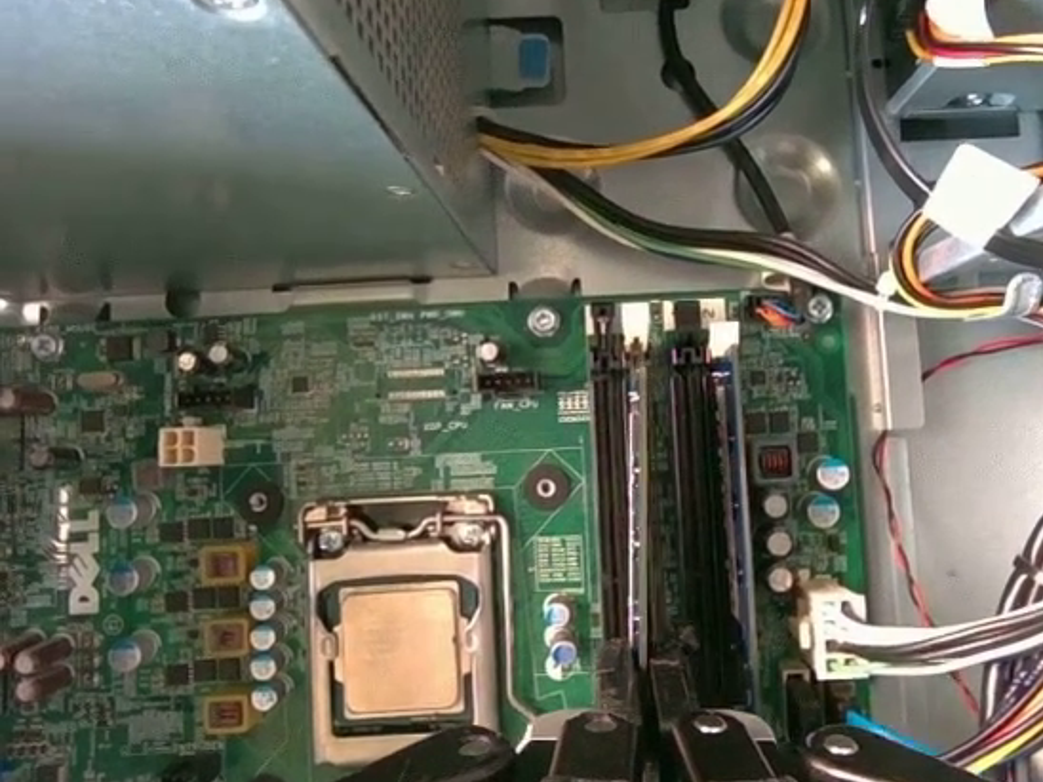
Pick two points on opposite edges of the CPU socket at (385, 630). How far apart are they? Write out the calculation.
Actual span ~ 4.6 cm
Edges: (312, 634), (494, 625)
Span in pixels = sqrt((494 - 312)**2 + (634 - 625)**2) = 182 px
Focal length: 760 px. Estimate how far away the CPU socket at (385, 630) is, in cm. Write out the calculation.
Distance = focal length * actual span / span in pixels = 760 * 4.6 / 182 = 19.2 cm
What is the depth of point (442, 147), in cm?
14.6
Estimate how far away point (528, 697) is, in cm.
19.2
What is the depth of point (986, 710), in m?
0.15
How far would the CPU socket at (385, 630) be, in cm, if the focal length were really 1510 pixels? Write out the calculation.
Distance = focal length * actual span / span in pixels = 1510 * 4.6 / 182 = 38.2 cm
